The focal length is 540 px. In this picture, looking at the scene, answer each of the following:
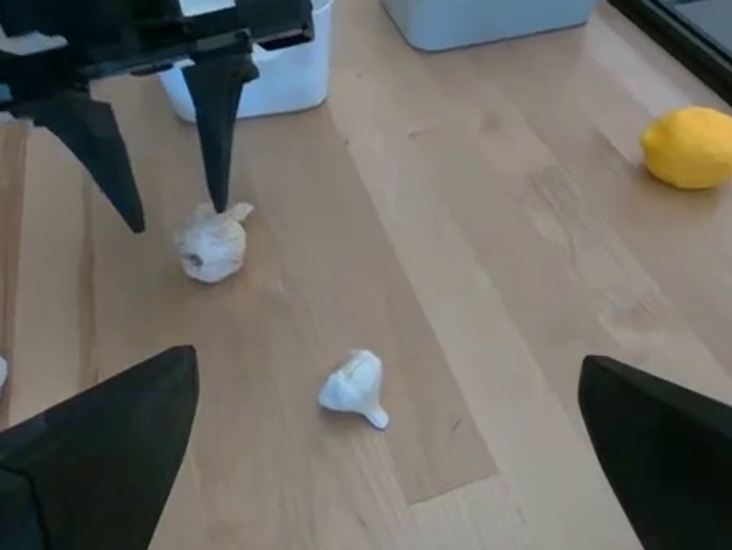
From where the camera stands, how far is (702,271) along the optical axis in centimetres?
33.5

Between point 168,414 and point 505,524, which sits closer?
point 168,414

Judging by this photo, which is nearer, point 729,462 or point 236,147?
point 729,462

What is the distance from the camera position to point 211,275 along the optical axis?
1.026ft

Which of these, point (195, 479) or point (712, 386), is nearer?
point (195, 479)

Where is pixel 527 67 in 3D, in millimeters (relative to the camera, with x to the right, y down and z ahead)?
(136, -176, 462)

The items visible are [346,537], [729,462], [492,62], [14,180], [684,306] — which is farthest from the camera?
[492,62]

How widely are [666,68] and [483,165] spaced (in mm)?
205

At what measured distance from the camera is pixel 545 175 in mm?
385

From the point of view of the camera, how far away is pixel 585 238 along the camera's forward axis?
1.151 feet

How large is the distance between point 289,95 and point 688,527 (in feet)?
1.272

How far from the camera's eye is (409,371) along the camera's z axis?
0.965 feet

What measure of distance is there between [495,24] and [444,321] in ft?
0.968

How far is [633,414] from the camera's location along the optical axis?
92 mm

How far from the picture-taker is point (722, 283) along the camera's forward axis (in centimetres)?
33.0

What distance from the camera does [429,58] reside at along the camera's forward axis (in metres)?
0.470

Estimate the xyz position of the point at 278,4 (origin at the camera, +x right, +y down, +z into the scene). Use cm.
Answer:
(-4.0, -12.1, 23.9)

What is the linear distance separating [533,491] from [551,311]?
0.344 ft

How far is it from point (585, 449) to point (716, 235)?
0.181 meters

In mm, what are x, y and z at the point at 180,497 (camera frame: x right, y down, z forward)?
(-90, 107, 254)

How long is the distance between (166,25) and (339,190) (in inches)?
6.29

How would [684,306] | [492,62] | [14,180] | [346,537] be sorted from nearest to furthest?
[346,537]
[684,306]
[14,180]
[492,62]

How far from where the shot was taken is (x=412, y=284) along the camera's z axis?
1.077 ft
